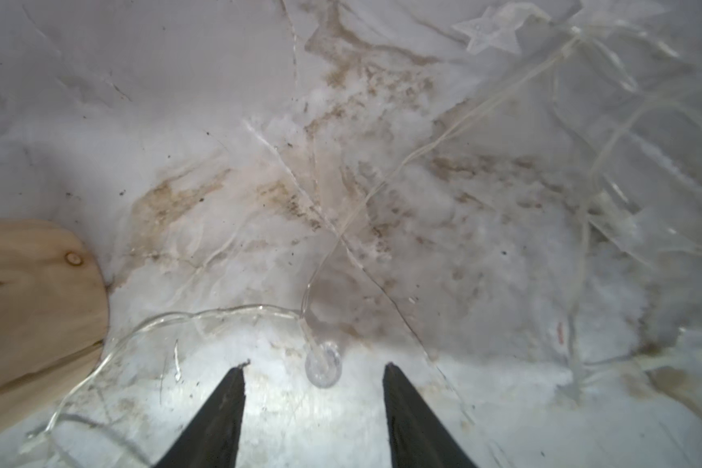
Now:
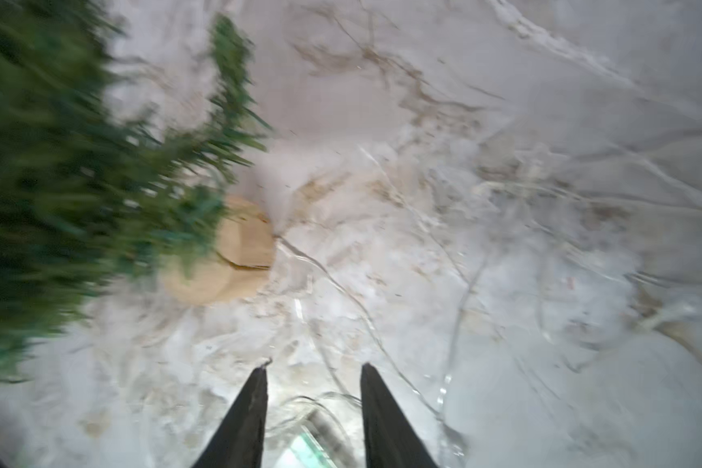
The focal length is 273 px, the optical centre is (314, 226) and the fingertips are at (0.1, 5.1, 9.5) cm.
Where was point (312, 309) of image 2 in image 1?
[183, 406]
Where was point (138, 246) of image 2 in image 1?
out of view
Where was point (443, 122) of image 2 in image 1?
[378, 82]
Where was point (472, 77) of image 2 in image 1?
[420, 4]
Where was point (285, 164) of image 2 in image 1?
[112, 152]
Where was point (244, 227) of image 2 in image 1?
out of view
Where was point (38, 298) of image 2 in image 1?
out of view
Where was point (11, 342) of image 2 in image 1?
out of view
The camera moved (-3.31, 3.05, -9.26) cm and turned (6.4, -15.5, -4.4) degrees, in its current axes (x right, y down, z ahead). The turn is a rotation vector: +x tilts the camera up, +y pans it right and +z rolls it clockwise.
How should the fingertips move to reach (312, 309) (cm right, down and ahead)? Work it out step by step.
Same point in image 1: (183, 406)
Lens distortion: small
Without the rotation = (183, 406) rotated by (-6.4, 15.5, 4.4) degrees = (245, 425)
Disparity in y = 425 - 309 = 116 px
Pixels from centre = 425 - 226 = 199 px
Depth = (focal length * move down - pixels from centre * move ahead) / disparity = (273 * 3.05 - 199 * (-9.26)) / 116 = (832.65 - (-1842.74)) / 116 = 2675.39 / 116 = 23.1 cm
Right of the camera ~ -0.2 cm
Down from the camera ~ 6.5 cm
Offset = (right, down, depth) - fingertips = (-0.2, 6.5, 23.1) - (0.1, 5.1, 9.5) = (-0.3, 1.4, 13.6) cm
If I closed now, would that point be between the fingertips? no
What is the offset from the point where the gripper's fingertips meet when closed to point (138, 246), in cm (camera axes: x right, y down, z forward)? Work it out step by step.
Same point in image 1: out of view, so can't triangulate
Estimated depth ~ 10.1 cm
Right of the camera = (x - centre x) * depth / focal length = (138 - 314) * 10.1 / 273 = -6.5 cm
Down from the camera = (y - centre y) * depth / focal length = (246 - 226) * 10.1 / 273 = 0.7 cm
Offset = (right, down, depth) - fingertips = (-6.5, 0.7, 10.1) - (0.1, 5.1, 9.5) = (-6.6, -4.4, 0.6) cm
If I closed now, would that point be between the fingertips? no
